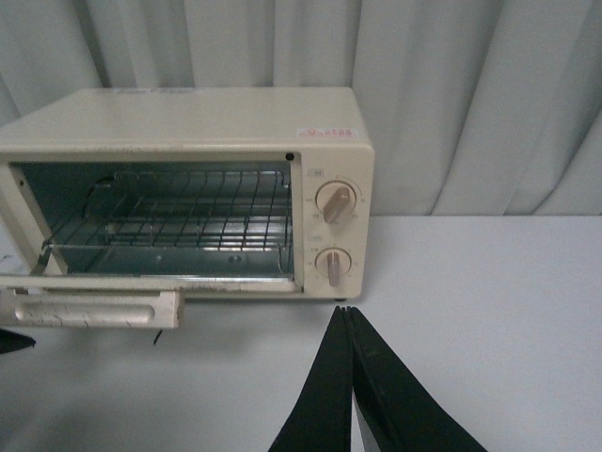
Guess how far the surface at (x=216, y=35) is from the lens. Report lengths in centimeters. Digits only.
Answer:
44
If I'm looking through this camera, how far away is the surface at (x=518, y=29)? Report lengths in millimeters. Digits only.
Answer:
409
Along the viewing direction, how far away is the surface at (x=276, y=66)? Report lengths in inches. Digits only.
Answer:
18
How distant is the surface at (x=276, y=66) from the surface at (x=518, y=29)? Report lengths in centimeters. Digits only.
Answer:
28
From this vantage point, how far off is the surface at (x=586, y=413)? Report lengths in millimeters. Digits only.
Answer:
333
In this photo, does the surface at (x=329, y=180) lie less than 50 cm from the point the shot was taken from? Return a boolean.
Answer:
True
